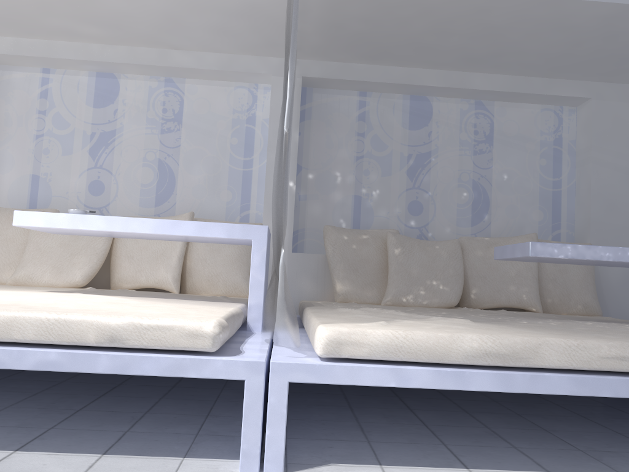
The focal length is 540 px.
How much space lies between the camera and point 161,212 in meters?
3.72

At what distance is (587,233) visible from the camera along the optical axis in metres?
3.71

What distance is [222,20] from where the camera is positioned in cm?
316

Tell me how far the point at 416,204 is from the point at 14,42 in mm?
2887

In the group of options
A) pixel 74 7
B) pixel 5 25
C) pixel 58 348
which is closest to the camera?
pixel 58 348

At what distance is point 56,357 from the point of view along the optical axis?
147cm

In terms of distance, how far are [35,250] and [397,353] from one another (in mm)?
2573

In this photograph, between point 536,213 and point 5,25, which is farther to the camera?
point 536,213

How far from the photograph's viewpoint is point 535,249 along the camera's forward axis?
7.83 feet

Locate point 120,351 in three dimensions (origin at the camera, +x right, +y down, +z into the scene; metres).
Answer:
(-0.54, 0.32, 1.52)

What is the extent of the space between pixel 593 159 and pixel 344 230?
1777 millimetres

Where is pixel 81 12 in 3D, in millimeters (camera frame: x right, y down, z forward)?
(-1353, -1296, 3162)

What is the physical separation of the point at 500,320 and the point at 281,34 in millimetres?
2114

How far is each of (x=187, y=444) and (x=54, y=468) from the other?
1.29ft

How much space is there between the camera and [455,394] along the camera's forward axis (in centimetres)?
273

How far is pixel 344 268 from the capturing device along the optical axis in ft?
11.3

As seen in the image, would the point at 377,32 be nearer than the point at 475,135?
Yes

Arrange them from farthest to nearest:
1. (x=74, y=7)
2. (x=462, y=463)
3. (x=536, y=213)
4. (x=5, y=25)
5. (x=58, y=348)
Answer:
1. (x=536, y=213)
2. (x=5, y=25)
3. (x=74, y=7)
4. (x=462, y=463)
5. (x=58, y=348)

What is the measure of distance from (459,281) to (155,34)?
243cm

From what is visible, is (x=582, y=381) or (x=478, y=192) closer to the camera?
(x=582, y=381)

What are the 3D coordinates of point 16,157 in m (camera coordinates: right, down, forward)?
(-2.02, -0.53, 3.70)

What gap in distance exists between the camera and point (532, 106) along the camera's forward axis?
3.93m

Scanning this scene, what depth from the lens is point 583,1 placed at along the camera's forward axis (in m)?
2.74
